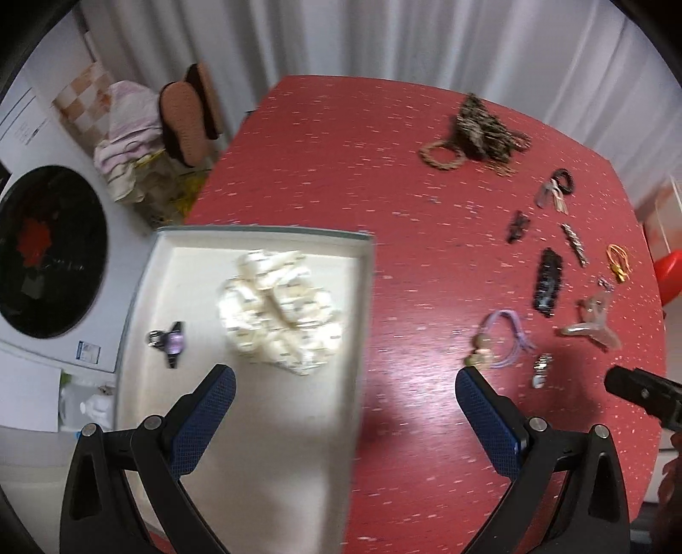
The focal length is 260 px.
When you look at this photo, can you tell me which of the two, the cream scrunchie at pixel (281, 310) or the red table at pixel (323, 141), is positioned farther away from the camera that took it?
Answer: red table
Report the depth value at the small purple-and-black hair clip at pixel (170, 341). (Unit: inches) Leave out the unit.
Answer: 7.3
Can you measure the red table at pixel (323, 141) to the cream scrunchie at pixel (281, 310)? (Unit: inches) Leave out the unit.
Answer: 9.3
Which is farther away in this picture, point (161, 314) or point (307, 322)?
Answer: point (161, 314)
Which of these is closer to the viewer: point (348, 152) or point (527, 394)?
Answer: point (527, 394)
